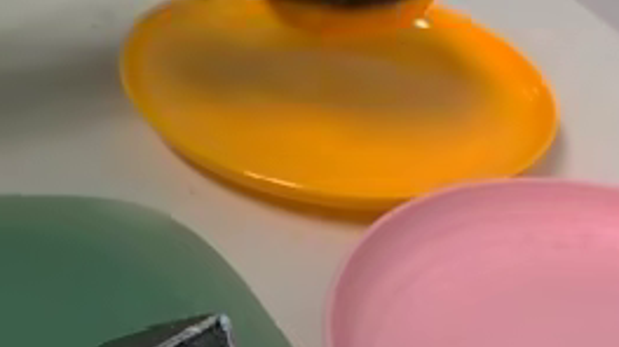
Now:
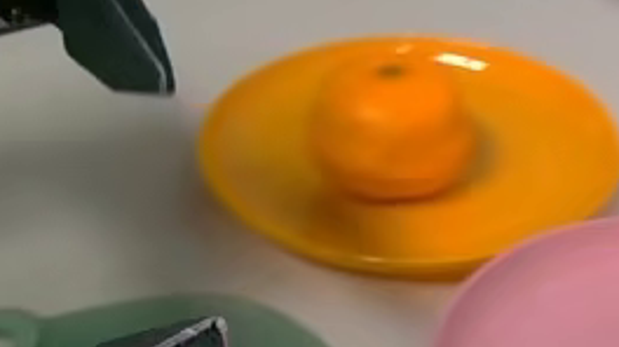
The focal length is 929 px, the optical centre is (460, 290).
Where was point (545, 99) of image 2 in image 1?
[484, 65]
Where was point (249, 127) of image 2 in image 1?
[176, 46]
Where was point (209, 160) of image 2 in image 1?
[128, 69]
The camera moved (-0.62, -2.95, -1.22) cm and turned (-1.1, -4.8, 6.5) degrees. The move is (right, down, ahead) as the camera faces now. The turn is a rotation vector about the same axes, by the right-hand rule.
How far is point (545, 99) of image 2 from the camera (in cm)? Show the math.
Match in image 1: (484, 65)
Lens distortion: small
With the camera's turn undone = (484, 65) rotated by (1.1, 4.8, -6.5) degrees = (535, 39)
Shift in y = 39 − 99 = -60 px
Pixels from centre = 39 − 290 = -251 px
Depth = (focal length × move down − pixels from centre × move ahead) ÷ shift = (929 × (-2.95) − (-251) × (-1.22)) ÷ (-60) = (-2740.55 − 306.22) ÷ (-60) = -3046.77 ÷ (-60) = 50.8 cm
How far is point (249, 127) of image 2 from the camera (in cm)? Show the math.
Match in image 1: (176, 46)
Lens distortion: small
With the camera's turn undone = (176, 46) rotated by (1.1, 4.8, -6.5) degrees = (232, 62)
Shift in y = 62 − 127 = -65 px
Pixels from centre = 62 − 290 = -228 px
Depth = (focal length × move down − pixels from centre × move ahead) ÷ shift = (929 × (-2.95) − (-228) × (-1.22)) ÷ (-65) = (-2740.55 − 278.16) ÷ (-65) = -3018.71 ÷ (-65) = 46.4 cm
